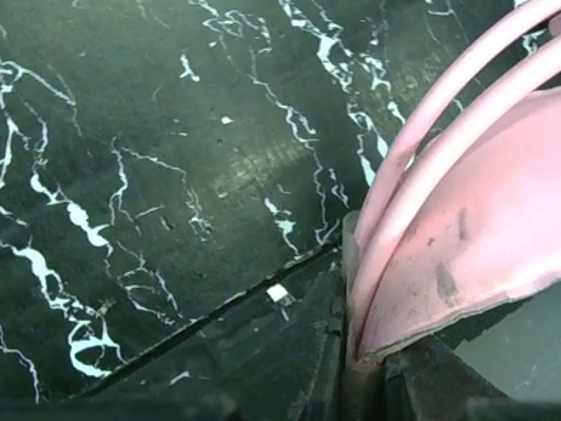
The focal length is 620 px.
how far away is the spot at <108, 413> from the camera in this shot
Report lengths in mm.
35 mm.
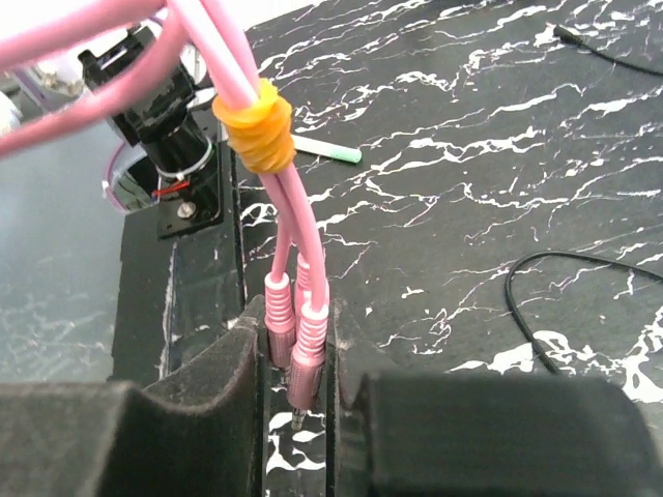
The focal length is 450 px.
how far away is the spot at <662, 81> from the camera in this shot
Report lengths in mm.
391 mm.
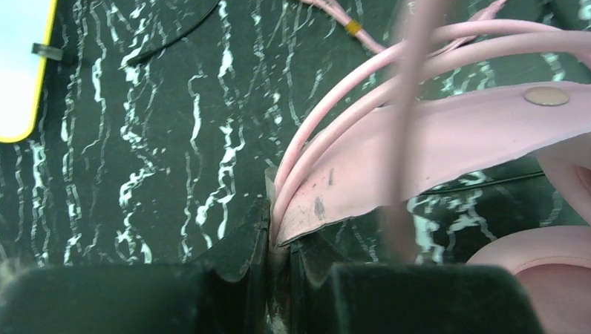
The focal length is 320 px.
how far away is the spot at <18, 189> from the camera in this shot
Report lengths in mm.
425 mm.
